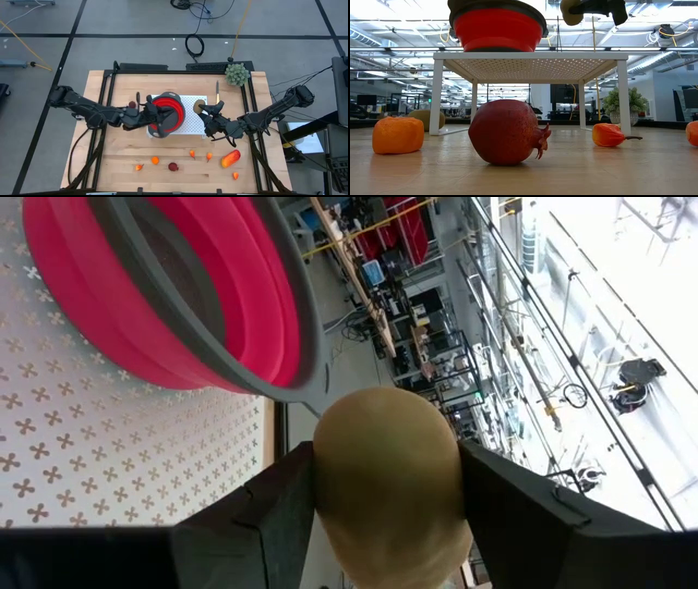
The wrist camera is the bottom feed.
**Question:** Euclidean distance, fingertips → the brown fruit @ (x=388, y=481)?
**Answer:** 1.9 centimeters

